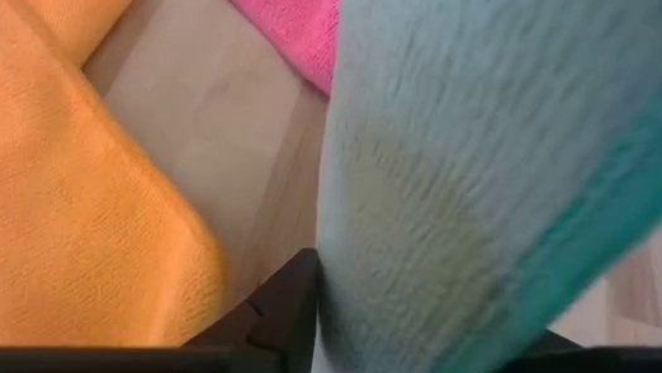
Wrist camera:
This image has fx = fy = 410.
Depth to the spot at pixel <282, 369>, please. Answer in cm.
It's roughly 5.5 cm from the lens.
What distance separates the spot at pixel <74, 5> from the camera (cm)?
Maybe 18.7 cm.
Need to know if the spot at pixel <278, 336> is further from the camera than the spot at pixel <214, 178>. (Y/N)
N
